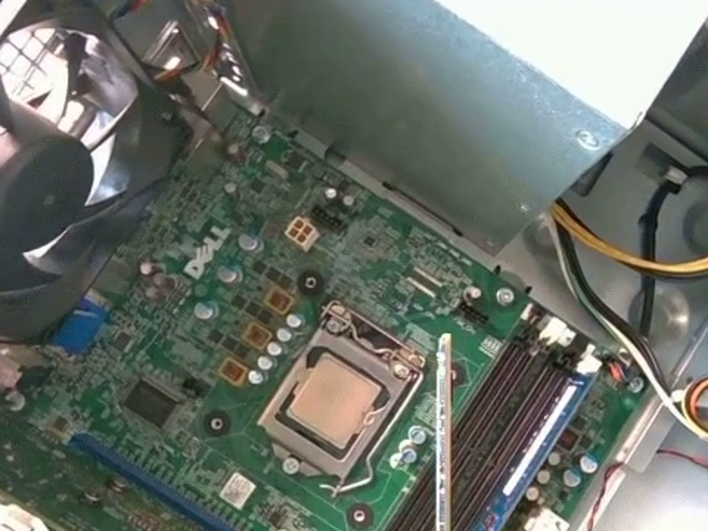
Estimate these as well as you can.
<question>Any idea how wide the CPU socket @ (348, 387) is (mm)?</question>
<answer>50 millimetres</answer>
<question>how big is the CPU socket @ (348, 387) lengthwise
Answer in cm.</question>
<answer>7.0 centimetres</answer>
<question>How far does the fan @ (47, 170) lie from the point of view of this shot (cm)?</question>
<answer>15.5 centimetres</answer>
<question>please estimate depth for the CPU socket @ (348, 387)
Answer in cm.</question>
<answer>25.7 centimetres</answer>
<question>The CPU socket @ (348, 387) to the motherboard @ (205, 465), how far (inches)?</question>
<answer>2.9 inches</answer>
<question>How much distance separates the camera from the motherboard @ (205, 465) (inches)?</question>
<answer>10.2 inches</answer>
